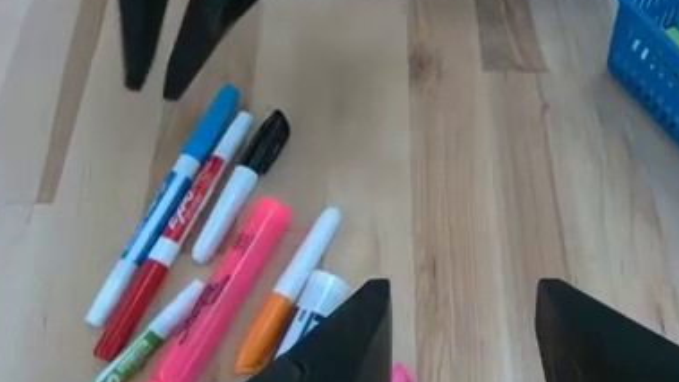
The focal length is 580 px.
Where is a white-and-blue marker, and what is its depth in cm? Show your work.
Location: (205, 135)
Opposite edges: (90, 324), (234, 88)
Span in pixels = sqrt((234 - 90)^2 + (324 - 88)^2) = 276 px
Real span ≈ 13.5 cm
Distance from the camera = focal length * real span / span in pixels = 580 * 13.5 / 276 = 28.4 cm
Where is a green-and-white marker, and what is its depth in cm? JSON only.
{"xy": [149, 339], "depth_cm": 25.0}
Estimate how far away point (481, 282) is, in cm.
28.3
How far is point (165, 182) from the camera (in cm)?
28.3
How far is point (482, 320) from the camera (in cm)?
27.5
